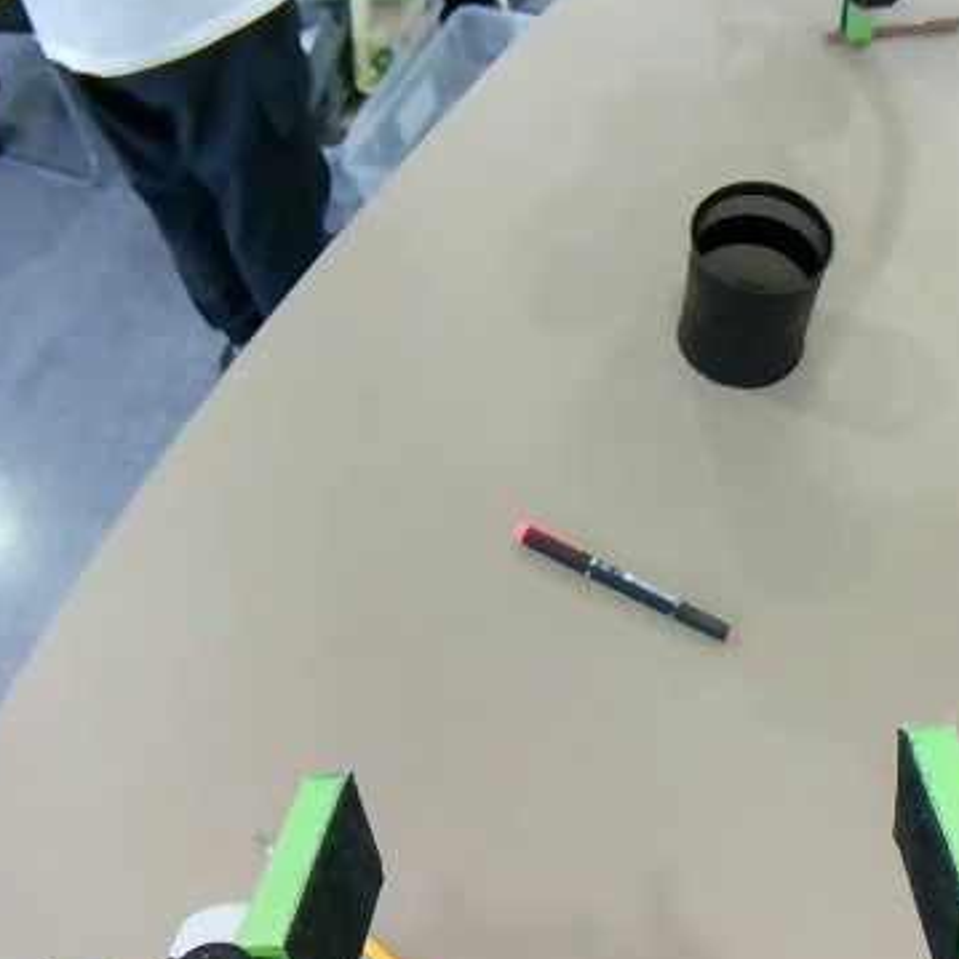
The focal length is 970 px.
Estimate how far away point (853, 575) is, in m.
0.550
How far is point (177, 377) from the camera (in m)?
1.694
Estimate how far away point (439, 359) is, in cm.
60.6
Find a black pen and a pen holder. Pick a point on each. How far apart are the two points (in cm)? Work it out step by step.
Black pen: pixel (527, 532), depth ≈ 54.8 cm
Pen holder: pixel (759, 239), depth ≈ 56.7 cm
Difference across the image ≈ 22.3 cm
Depth difference = 56.7 - 54.8 = 1.9 cm
Distance = sqrt(difference across the image^2 + depth difference^2) = sqrt(22.3^2 + 1.9^2) = 22.4 cm
